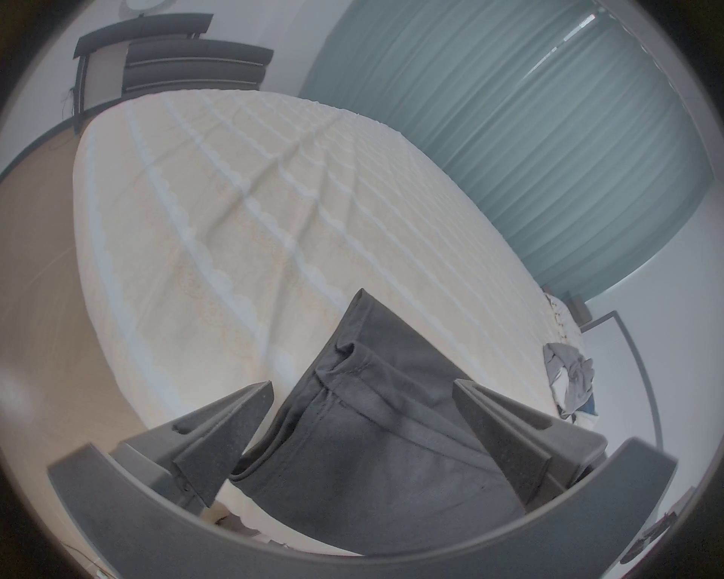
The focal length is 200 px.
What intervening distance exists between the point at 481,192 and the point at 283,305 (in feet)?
5.26

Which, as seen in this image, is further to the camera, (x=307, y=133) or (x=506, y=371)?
(x=307, y=133)

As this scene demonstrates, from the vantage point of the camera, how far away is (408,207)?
379mm

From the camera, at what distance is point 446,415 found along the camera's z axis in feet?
0.55

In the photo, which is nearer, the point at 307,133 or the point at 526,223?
the point at 307,133

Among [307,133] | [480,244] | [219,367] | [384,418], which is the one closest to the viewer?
[219,367]

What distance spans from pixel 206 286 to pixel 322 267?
105mm

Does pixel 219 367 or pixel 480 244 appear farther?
pixel 480 244

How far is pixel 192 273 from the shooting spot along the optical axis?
0.397 ft

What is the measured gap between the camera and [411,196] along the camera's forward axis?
0.43m

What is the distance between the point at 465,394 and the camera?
0.255 feet

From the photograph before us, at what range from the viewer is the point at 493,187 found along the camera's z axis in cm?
115.3

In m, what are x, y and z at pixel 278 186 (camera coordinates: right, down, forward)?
(-0.101, -0.127, 0.215)

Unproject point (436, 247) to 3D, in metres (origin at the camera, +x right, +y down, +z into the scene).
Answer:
(0.143, -0.078, 0.353)

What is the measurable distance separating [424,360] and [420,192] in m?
0.46

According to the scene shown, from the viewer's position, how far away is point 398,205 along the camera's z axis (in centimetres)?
35.9

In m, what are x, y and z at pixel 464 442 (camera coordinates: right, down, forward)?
(0.110, 0.162, 0.159)

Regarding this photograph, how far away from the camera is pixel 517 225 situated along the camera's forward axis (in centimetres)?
119.0

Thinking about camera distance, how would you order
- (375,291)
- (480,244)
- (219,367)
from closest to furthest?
(219,367) < (375,291) < (480,244)

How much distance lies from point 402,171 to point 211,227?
0.53 metres

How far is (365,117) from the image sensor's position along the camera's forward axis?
0.76 metres

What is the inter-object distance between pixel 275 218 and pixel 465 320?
0.974ft

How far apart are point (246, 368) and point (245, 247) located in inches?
4.04
